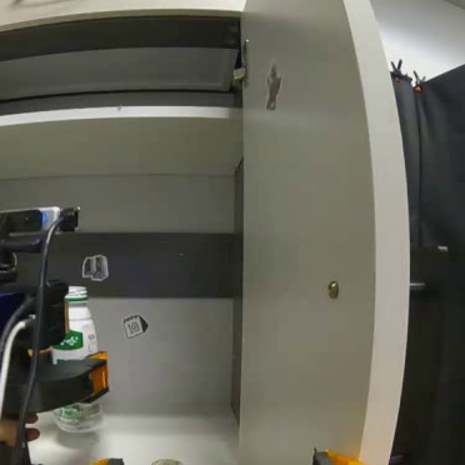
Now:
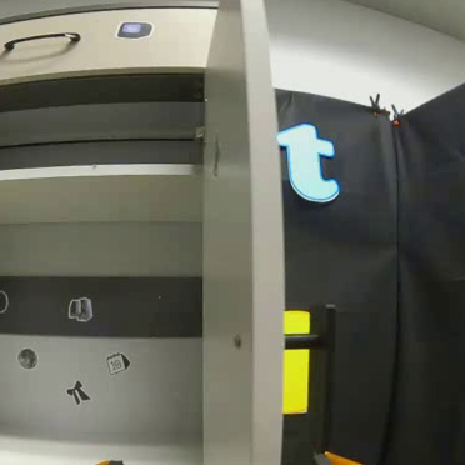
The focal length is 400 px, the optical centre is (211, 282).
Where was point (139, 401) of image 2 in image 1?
[160, 368]
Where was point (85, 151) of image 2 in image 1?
[102, 103]
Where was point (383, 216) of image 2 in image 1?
hidden
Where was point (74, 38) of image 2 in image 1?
out of view
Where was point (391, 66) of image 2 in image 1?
[410, 35]
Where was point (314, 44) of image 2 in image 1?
hidden
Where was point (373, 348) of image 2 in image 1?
hidden
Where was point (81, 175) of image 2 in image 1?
[105, 118]
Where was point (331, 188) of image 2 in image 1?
hidden
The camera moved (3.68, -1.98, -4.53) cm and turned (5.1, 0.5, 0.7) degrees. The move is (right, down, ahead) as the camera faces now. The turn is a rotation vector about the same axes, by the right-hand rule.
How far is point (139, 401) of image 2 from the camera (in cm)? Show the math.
In image 1: (160, 368)
Lens distortion: too large to triangulate
Depth by eye ≈ 72.1 cm
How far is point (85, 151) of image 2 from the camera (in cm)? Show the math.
In image 1: (102, 103)
Lens distortion: too large to triangulate
Depth by eye ≈ 72.3 cm
